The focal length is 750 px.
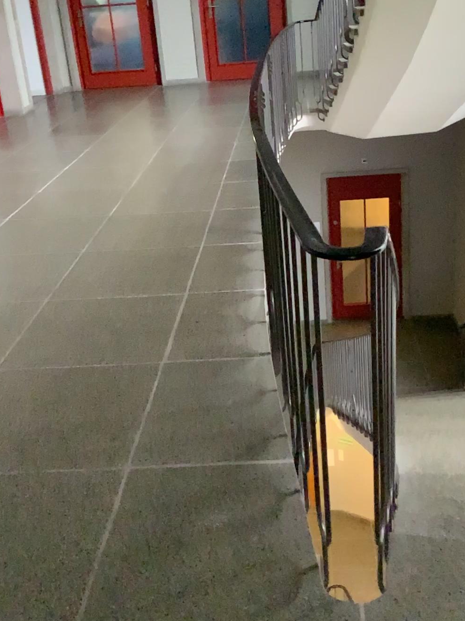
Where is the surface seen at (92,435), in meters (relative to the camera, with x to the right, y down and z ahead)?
(-0.47, 0.42, 2.62)

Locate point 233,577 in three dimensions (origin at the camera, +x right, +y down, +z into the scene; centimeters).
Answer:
(0, 68, 199)

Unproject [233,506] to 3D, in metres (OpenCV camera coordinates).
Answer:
(0.01, 0.57, 2.23)

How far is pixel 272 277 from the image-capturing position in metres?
2.50

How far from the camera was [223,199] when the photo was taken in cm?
495

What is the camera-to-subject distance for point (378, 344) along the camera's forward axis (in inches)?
70.0

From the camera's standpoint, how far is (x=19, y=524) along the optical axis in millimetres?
2240

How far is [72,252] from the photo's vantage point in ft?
14.0

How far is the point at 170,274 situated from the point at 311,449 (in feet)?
7.32

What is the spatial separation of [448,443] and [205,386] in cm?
224

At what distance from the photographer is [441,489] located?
2.81 meters

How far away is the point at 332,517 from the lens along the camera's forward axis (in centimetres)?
184

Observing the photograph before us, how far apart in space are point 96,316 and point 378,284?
2.01 meters

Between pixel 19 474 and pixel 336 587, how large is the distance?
43.0 inches

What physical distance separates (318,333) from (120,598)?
2.85ft

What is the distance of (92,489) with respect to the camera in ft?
7.73

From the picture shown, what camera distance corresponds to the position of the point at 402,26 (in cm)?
479
